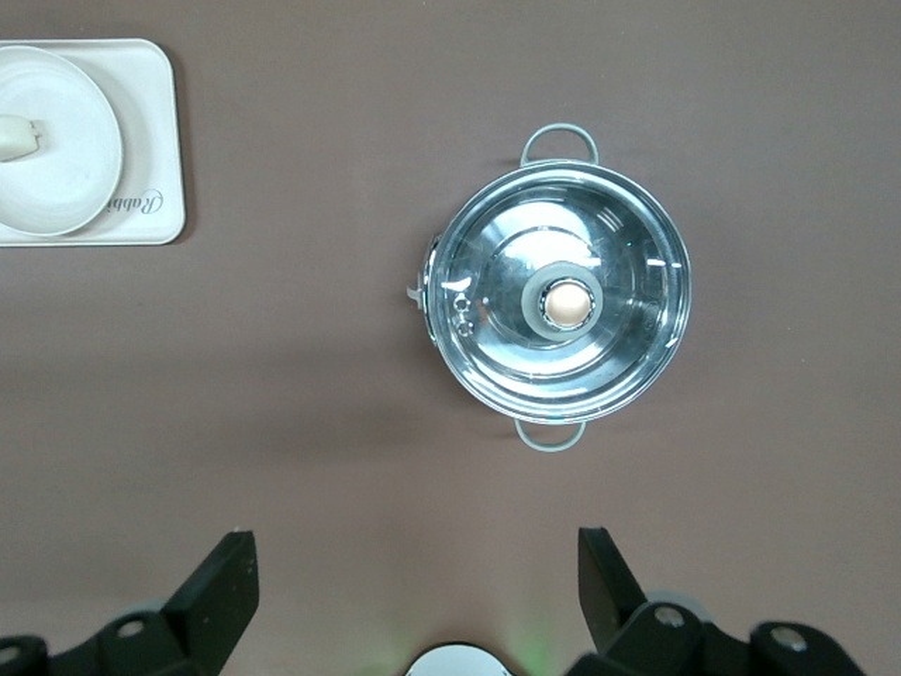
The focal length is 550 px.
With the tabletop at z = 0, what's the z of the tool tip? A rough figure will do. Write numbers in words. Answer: Forty-eight centimetres.
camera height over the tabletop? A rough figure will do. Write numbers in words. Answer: Sixty-three centimetres.
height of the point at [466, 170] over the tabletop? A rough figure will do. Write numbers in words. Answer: Zero centimetres.
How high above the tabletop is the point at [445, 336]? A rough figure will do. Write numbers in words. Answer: Twelve centimetres.
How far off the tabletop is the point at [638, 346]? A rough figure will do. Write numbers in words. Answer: Eleven centimetres.
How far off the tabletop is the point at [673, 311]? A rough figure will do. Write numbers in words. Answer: Twelve centimetres.
